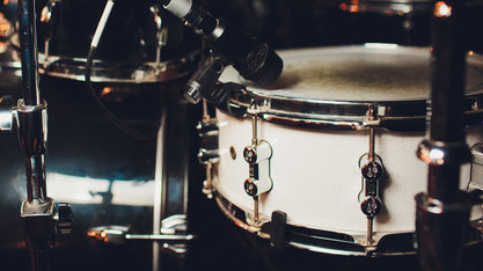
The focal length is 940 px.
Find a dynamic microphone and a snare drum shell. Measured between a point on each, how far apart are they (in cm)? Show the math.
Dynamic microphone: at (217, 33), depth ≈ 123.2 cm
Snare drum shell: at (328, 174), depth ≈ 121.3 cm
Difference across the image ≈ 23.3 cm
Depth difference = 123.2 - 121.3 = 1.9 cm
Total distance = √(difference across the image² + depth difference²) = √(23.3² + 1.9²) = 23.4 cm
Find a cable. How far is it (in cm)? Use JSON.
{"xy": [99, 33], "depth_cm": 123.7}
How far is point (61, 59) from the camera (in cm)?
139.0
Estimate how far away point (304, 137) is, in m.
1.218
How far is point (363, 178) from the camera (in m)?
1.197
